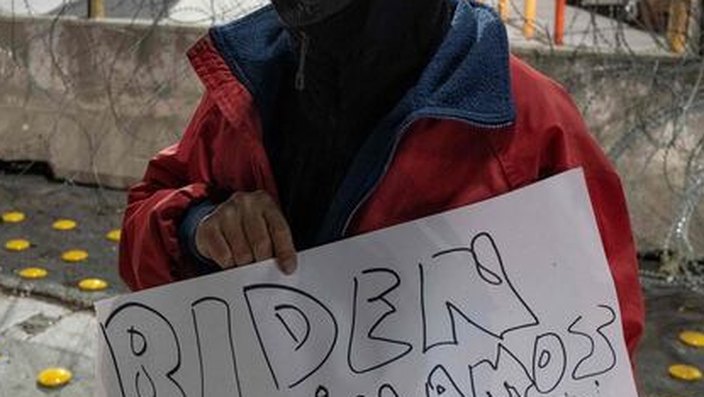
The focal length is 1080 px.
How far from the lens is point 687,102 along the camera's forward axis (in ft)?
16.7

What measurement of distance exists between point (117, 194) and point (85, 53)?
2.89 ft

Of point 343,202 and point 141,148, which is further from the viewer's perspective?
point 141,148

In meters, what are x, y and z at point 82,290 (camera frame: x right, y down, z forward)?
(-1.30, 0.45, 5.16)

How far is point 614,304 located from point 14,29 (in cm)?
558

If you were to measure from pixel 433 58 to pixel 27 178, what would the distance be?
18.2ft

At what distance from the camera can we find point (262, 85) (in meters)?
1.82

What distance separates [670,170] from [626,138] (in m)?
0.36

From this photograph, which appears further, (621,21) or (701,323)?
(621,21)

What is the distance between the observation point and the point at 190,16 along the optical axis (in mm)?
10764

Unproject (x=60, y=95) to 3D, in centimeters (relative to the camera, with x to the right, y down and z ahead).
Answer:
(-181, -64, 661)

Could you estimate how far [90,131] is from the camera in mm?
6597

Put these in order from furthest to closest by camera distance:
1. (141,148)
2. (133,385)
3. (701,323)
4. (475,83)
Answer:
(141,148) > (701,323) > (133,385) > (475,83)

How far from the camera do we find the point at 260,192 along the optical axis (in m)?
1.72

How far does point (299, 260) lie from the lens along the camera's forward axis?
5.76 ft

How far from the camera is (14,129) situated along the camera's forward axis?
22.3 feet

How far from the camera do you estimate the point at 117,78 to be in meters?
6.44

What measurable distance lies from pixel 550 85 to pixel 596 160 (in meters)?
0.14

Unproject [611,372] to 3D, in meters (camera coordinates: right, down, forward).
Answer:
(0.43, 0.29, 1.83)

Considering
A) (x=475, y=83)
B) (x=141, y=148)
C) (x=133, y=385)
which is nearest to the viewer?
(x=475, y=83)

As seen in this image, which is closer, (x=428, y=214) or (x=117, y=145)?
(x=428, y=214)

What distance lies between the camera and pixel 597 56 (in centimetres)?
549

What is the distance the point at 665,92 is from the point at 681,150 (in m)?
0.30
